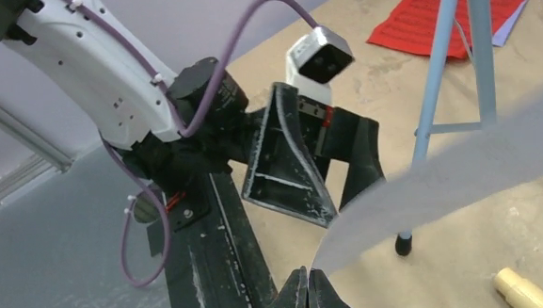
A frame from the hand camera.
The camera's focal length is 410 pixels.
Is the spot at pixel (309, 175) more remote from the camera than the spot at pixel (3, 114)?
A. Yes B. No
B
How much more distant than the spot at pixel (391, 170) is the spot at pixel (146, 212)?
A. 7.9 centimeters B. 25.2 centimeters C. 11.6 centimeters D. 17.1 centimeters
D
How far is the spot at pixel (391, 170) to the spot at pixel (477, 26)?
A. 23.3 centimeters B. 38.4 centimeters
A
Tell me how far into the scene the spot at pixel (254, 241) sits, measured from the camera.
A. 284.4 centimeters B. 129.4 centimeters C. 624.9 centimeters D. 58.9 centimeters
D
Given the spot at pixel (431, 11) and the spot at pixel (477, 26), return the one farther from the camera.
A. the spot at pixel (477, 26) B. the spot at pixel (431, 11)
B
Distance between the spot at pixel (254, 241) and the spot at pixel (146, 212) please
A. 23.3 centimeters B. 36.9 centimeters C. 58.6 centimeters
A
